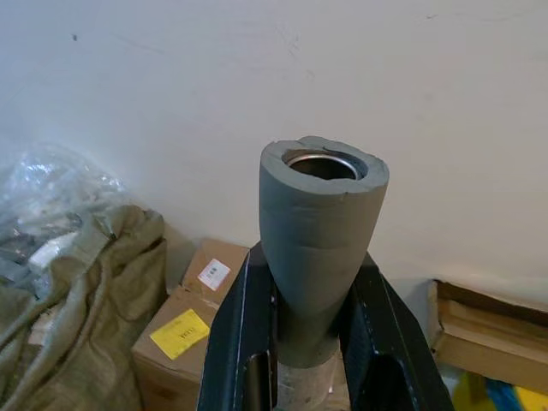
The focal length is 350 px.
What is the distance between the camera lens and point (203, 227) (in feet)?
2.646

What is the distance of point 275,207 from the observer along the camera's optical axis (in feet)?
0.211

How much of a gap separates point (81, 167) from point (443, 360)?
837mm

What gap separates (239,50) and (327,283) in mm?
569

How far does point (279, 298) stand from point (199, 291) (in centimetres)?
68.6

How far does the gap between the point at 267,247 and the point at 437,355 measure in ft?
2.328

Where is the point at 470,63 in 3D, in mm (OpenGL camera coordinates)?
(295, 202, -512)

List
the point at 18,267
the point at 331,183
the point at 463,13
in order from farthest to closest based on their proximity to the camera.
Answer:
1. the point at 18,267
2. the point at 463,13
3. the point at 331,183

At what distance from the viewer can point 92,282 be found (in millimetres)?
580

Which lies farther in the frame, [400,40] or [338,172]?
[400,40]

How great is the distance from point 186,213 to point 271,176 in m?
0.759

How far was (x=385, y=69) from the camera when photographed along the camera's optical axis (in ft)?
1.764

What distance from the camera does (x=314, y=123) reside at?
1.994 ft

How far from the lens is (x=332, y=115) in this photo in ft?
1.945

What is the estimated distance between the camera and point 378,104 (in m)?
0.567

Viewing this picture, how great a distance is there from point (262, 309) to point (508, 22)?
590mm

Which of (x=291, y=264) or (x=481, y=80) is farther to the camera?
(x=481, y=80)

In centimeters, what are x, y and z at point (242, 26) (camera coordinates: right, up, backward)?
(-4.9, 27.6, -54.7)

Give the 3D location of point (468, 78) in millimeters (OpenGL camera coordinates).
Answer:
(298, 184, -523)

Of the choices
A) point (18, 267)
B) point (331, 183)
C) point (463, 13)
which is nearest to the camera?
point (331, 183)

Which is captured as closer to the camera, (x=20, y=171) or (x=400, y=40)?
(x=400, y=40)

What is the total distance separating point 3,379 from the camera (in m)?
0.481

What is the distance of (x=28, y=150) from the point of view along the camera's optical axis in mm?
767
